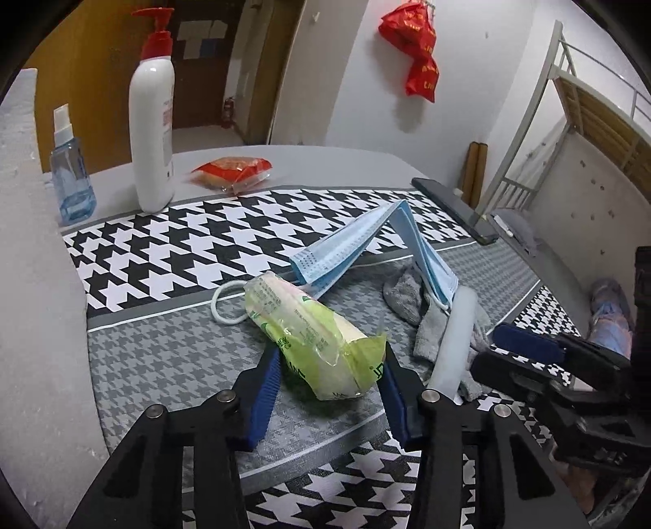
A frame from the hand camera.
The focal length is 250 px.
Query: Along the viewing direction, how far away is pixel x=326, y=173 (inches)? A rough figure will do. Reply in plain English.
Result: That's 13 inches.
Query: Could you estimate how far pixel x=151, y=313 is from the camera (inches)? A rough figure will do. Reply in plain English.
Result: I'd say 5 inches.
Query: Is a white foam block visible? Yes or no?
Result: No
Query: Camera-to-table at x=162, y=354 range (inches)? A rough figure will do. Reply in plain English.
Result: About 5 inches.
